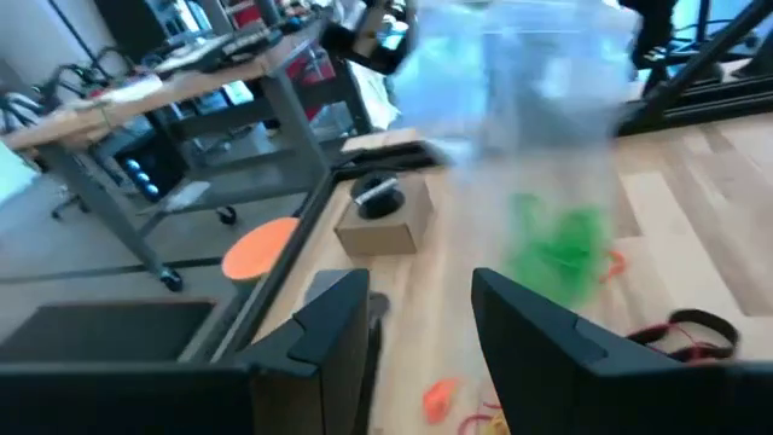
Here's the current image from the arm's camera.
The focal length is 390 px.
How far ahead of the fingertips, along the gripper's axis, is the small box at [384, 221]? About 14.9 in, forward only.
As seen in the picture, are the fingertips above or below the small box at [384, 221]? In the picture, the fingertips are below the small box at [384, 221].
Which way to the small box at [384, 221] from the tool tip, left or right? I'd say left.
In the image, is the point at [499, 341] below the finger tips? Yes.
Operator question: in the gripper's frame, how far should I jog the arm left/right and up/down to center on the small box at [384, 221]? Go 0.7 in to the left and 4.6 in down.
